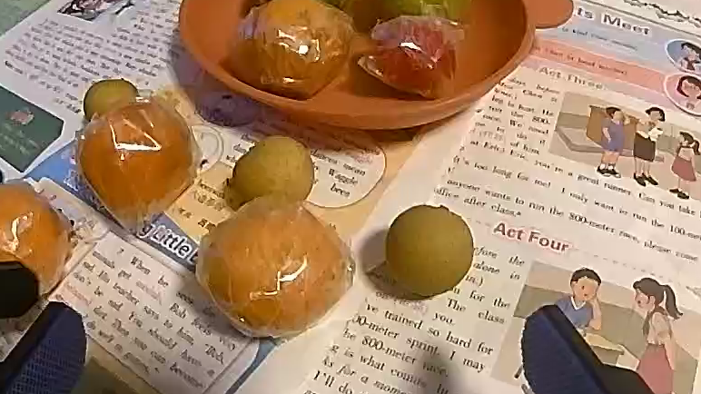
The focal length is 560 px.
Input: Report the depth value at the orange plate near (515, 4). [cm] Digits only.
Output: 21.4
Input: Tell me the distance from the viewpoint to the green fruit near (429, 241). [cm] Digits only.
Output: 14.6
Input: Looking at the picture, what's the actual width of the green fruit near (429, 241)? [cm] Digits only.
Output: 2.5
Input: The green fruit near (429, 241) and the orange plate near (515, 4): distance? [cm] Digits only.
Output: 12.3
